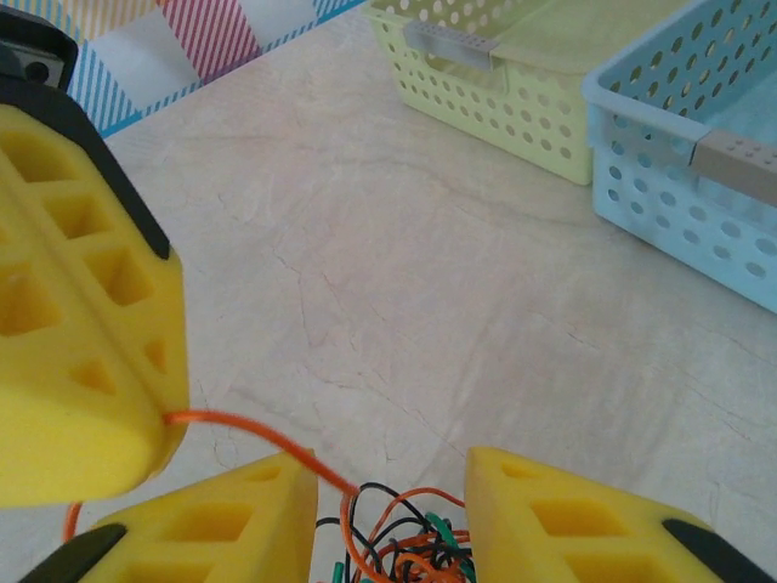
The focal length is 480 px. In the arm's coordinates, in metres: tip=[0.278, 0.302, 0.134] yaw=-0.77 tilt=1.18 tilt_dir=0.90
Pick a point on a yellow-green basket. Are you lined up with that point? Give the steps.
Yellow-green basket: at (505, 72)
Where the gripper would land if lowered straight down: (451, 567)
Offset right in the picture ≈ 0.060 m
Offset up in the picture ≈ 0.236 m
Picture right, in the arm's axes = (cos(yaw), sin(yaw)) = (cos(-0.77), sin(-0.77)) = (0.718, -0.696)
Picture up, in the arm's axes = (-sin(yaw), cos(yaw)) = (0.696, 0.718)
Move = offset right × picture right + offset up × picture up = 0.060 × (0.718, -0.696) + 0.236 × (0.696, 0.718) = (0.207, 0.128) m
Target = tip + move = (0.278, 0.302) + (0.207, 0.128) = (0.485, 0.430) m
Distance to move = √(0.207² + 0.128²) = 0.243 m
Lined up (within 0.02 m)? 0.243 ≥ 0.02, so no
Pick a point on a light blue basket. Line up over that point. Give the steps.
Light blue basket: at (684, 103)
Where the gripper would land if lowered straight down: (451, 567)
Offset right in the picture ≈ 0.155 m
Offset up in the picture ≈ 0.222 m
Picture right, in the arm's axes = (cos(yaw), sin(yaw)) = (cos(-0.77), sin(-0.77)) = (0.718, -0.696)
Picture up, in the arm's axes = (-sin(yaw), cos(yaw)) = (0.696, 0.718)
Move = offset right × picture right + offset up × picture up = 0.155 × (0.718, -0.696) + 0.222 × (0.696, 0.718) = (0.266, 0.052) m
Target = tip + move = (0.278, 0.302) + (0.266, 0.052) = (0.544, 0.354) m
Distance to move = √(0.266² + 0.052²) = 0.271 m
Lined up already (within 0.02 m)? 0.271 ≥ 0.02, so no
